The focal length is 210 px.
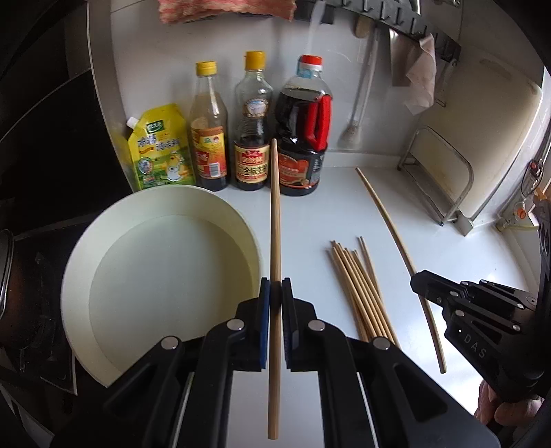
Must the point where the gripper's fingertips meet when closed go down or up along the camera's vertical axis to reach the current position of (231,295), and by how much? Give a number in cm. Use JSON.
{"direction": "down", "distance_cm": 4.7}

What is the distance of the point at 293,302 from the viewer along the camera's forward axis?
0.092m

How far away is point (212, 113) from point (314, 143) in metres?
0.172

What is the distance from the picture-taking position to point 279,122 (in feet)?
1.037

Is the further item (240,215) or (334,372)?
(240,215)

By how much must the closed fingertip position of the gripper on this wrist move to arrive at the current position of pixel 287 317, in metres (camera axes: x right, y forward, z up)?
(0.006, -0.048, -0.001)

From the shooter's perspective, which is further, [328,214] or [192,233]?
[328,214]

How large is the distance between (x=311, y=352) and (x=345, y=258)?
0.882 feet

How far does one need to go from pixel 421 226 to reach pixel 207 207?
17.24 inches

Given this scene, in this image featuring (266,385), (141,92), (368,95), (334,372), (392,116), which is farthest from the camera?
(392,116)

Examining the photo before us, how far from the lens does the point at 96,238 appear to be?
0.246 meters

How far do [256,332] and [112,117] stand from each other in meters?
0.389

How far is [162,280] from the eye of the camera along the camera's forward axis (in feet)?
0.839

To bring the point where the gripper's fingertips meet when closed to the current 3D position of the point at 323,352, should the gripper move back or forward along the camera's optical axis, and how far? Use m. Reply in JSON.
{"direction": "back", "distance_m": 0.069}

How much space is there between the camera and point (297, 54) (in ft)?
0.910

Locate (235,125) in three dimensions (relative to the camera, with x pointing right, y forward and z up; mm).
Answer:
(-70, 332, 184)

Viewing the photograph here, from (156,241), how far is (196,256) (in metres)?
0.075

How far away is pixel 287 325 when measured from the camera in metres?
0.078

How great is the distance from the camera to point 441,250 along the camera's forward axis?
35.2 centimetres

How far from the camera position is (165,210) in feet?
1.039

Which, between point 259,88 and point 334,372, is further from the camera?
point 259,88

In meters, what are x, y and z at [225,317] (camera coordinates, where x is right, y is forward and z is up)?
(-0.060, 0.235, -0.105)

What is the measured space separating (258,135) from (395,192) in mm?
352

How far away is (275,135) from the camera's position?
0.341 m

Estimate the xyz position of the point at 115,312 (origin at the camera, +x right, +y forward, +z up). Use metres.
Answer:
(-0.222, 0.214, -0.113)

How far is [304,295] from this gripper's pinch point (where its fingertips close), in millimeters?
169

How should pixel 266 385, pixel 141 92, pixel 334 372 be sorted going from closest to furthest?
pixel 334 372, pixel 266 385, pixel 141 92
